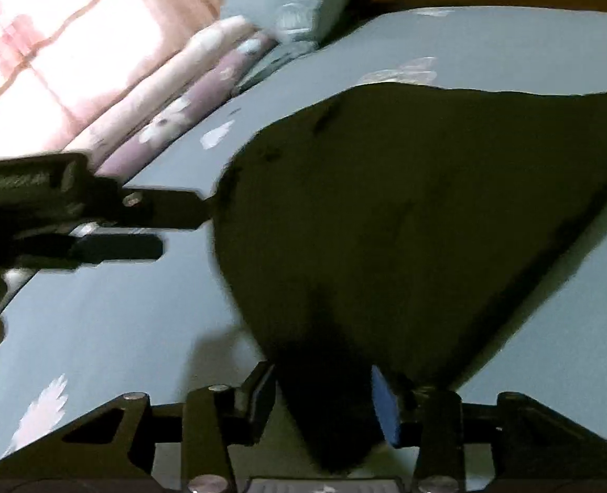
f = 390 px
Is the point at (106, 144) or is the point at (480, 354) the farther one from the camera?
point at (106, 144)
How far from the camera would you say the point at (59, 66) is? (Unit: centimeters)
191.3
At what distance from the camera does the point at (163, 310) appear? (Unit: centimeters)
33.9
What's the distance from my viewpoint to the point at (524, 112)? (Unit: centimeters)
21.2
